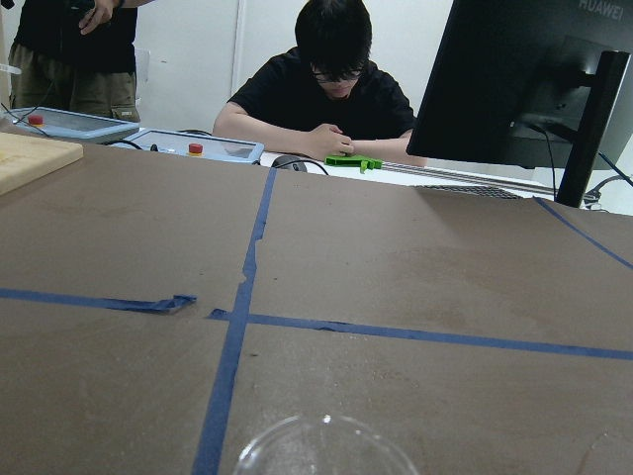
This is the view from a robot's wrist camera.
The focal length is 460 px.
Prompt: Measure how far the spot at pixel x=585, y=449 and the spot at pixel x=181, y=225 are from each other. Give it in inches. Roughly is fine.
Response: approximately 13in

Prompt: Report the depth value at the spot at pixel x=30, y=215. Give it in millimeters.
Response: approximately 388mm

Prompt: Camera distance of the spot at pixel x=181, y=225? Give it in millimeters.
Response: approximately 418mm

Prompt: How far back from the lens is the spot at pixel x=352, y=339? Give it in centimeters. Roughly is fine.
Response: approximately 29cm

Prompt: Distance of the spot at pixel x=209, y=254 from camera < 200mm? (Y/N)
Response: N

